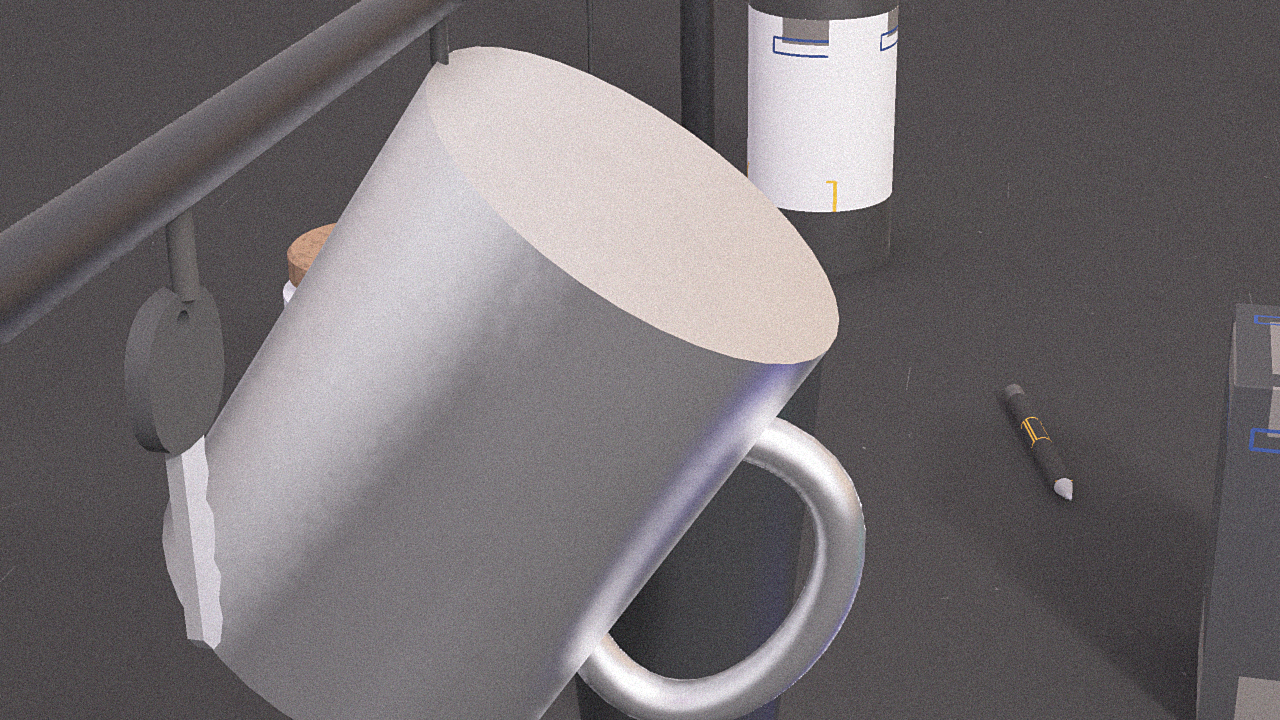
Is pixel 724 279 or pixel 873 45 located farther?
pixel 873 45

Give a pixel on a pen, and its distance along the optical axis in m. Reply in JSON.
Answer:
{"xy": [1039, 441], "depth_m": 0.973}

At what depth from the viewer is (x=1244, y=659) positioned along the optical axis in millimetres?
740

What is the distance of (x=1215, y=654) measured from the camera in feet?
2.434

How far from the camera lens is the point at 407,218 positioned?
348mm

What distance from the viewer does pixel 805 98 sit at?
3.847 ft

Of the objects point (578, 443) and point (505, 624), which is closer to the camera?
point (578, 443)

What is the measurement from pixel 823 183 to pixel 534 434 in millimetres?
862

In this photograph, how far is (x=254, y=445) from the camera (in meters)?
0.375

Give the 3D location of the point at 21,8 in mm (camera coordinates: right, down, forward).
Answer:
(-580, -330, 1898)

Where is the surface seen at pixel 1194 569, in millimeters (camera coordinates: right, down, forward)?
(240, 91, 874)

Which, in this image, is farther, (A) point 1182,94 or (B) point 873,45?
(A) point 1182,94

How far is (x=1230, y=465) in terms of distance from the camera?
0.713 metres

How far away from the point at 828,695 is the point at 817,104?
0.477 m

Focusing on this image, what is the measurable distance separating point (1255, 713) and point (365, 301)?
50.0cm

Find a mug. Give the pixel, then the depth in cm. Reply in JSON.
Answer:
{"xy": [518, 414], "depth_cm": 34.4}

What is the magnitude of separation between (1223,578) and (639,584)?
403mm

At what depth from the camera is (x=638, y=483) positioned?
0.356 metres

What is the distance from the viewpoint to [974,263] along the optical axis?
1228mm
